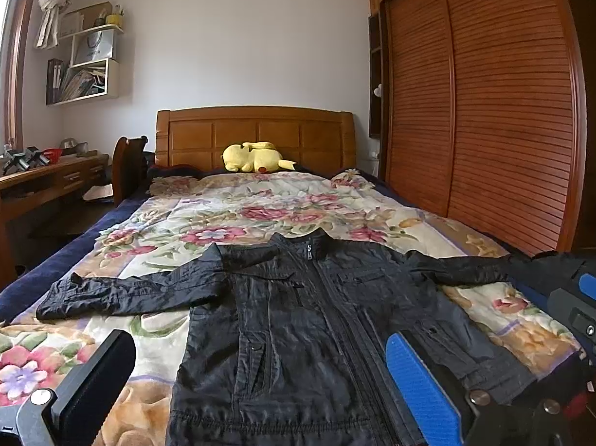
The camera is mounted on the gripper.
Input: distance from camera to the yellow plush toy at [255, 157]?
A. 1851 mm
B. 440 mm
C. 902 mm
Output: A
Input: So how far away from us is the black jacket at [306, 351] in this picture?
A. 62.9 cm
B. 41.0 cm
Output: B
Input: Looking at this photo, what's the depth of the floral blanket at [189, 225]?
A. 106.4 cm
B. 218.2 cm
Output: A
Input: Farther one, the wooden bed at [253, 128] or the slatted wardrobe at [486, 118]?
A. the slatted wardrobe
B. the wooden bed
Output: B
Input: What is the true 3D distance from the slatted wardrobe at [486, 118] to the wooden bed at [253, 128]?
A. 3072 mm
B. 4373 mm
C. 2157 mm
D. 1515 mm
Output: D
